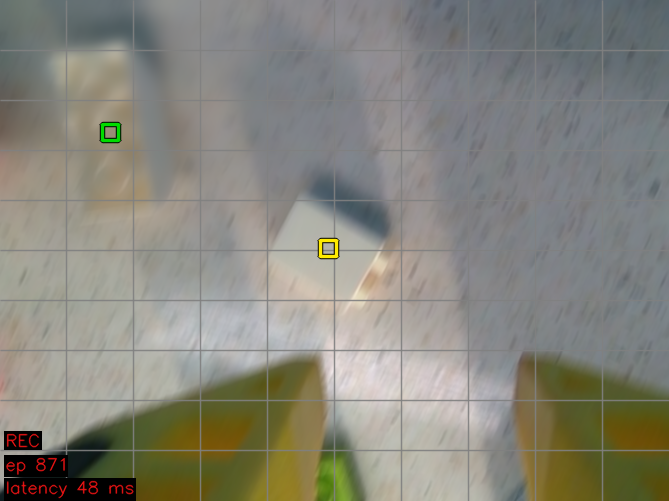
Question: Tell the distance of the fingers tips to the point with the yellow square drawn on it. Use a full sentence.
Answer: From the end effector fingertips to the point with the yellow square drawn on it it is 11.8 centimetres.

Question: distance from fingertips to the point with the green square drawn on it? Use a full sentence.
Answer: Distance from the fingertips to the point with the green square drawn on it: 17.0 centimetres.

